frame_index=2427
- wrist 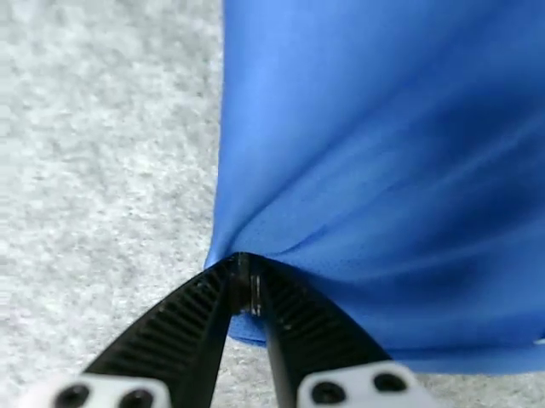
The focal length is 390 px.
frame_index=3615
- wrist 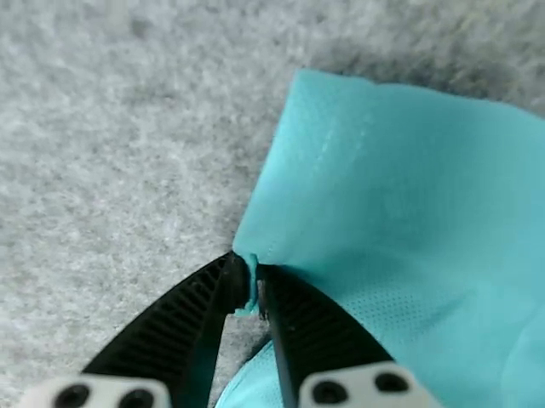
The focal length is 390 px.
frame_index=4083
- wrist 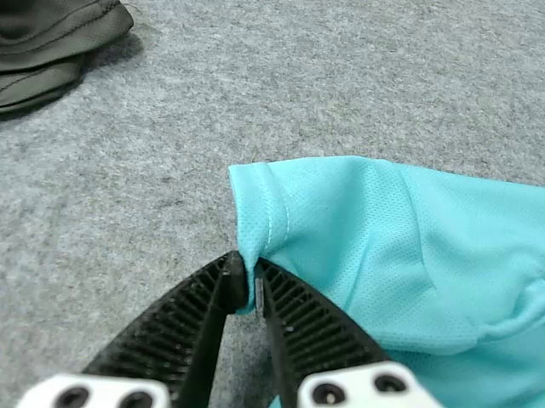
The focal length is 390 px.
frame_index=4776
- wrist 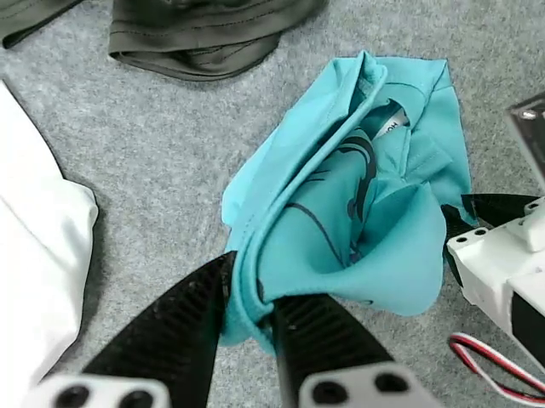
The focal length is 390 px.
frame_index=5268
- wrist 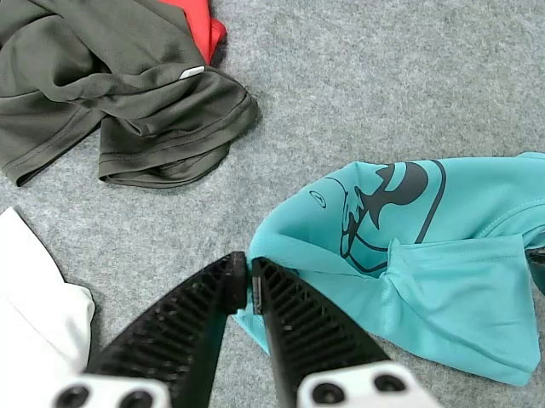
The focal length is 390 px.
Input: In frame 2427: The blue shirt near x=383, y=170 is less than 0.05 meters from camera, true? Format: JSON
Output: {"result": false}
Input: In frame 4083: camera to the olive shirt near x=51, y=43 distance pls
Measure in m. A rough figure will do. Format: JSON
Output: {"result_m": 0.21}
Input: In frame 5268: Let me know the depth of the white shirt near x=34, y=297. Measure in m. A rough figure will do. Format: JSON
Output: {"result_m": 0.32}
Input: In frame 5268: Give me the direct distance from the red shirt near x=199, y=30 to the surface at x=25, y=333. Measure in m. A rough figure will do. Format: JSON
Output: {"result_m": 0.29}
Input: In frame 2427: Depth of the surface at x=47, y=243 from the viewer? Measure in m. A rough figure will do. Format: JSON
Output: {"result_m": 0.13}
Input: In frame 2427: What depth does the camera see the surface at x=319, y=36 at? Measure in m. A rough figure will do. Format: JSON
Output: {"result_m": 0.09}
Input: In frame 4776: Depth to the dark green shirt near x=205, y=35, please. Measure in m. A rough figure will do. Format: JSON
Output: {"result_m": 0.24}
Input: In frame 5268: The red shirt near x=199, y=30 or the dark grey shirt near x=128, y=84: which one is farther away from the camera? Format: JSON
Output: {"result": "red shirt"}
